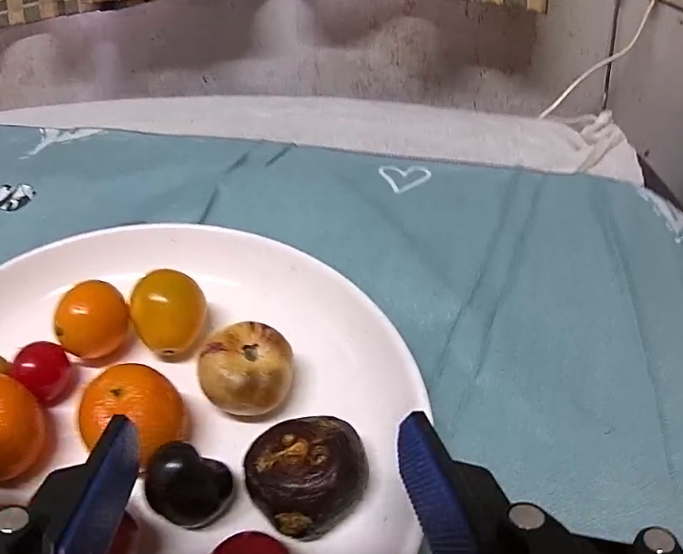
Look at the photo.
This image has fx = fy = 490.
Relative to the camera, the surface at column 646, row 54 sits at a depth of 80.3 cm.
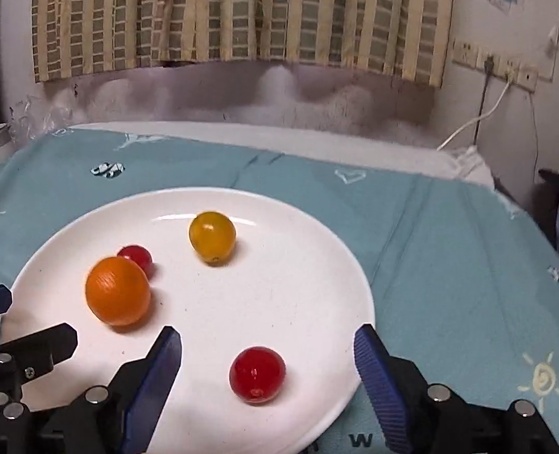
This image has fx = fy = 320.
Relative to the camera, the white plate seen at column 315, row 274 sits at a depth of 23.4 cm.
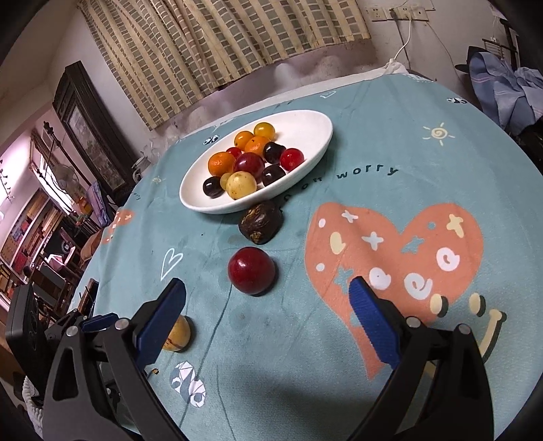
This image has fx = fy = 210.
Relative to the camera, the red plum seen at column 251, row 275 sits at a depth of 15.4 cm.
